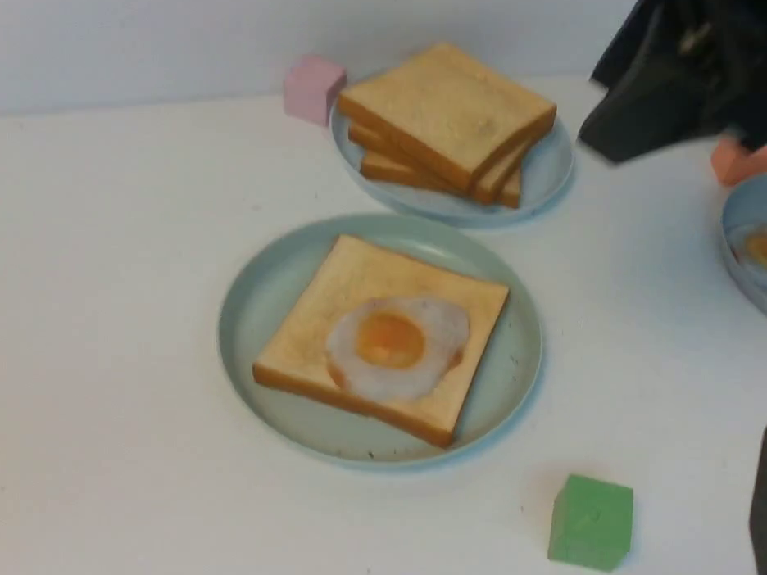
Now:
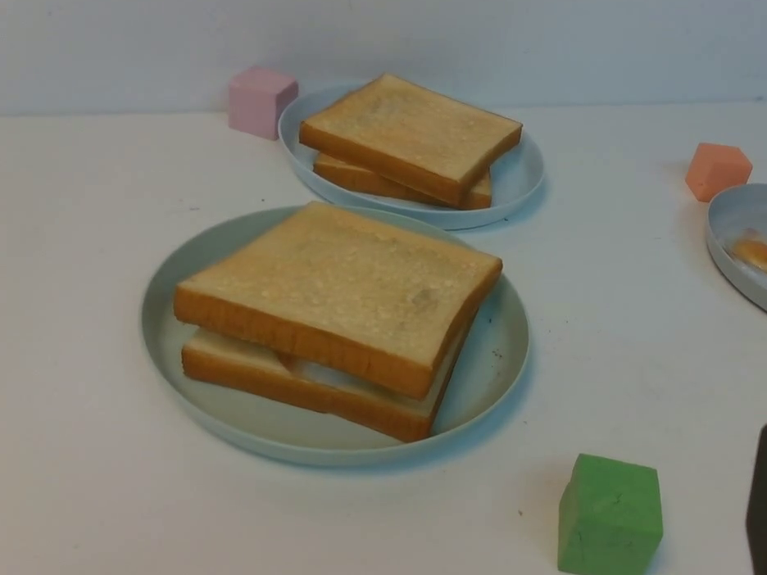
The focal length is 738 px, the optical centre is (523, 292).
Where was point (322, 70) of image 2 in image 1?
[369, 53]
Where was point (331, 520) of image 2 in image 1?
[372, 512]
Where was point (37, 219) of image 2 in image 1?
[126, 222]
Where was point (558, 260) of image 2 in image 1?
[578, 255]
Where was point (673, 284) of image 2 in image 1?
[683, 280]
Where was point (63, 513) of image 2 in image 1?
[170, 504]
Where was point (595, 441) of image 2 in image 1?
[592, 441]
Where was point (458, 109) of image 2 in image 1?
[495, 98]
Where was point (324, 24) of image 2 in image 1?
[371, 13]
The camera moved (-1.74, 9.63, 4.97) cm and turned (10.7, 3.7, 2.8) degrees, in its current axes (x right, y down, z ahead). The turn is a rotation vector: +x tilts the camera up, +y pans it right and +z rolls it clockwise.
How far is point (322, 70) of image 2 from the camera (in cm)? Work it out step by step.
Match in image 1: (369, 53)
Lens distortion: small
Without the rotation = (369, 53) rotated by (-10.7, -3.7, -2.8) degrees = (318, 204)
Disparity in y = 204 − 70 = 134 px
Pixels from centre = 204 − 292 = -88 px
Depth = (focal length × move down − pixels from centre × move ahead) ÷ disparity = (738 × 9.63 − (-88) × 4.97) ÷ 134 = (7106.94 − (-437.36)) ÷ 134 = 7544.3 ÷ 134 = 56.3 cm
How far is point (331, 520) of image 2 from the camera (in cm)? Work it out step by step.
Match in image 1: (372, 512)
Lens distortion: small
Without the rotation = (372, 512) rotated by (-10.7, -3.7, -2.8) degrees = (323, 687)
Disparity in y = 687 − 520 = 167 px
Pixels from centre = 687 − 292 = 395 px
Depth = (focal length × move down − pixels from centre × move ahead) ÷ disparity = (738 × 9.63 − 395 × 4.97) ÷ 167 = (7106.94 − 1963.15) ÷ 167 = 5143.79 ÷ 167 = 30.8 cm
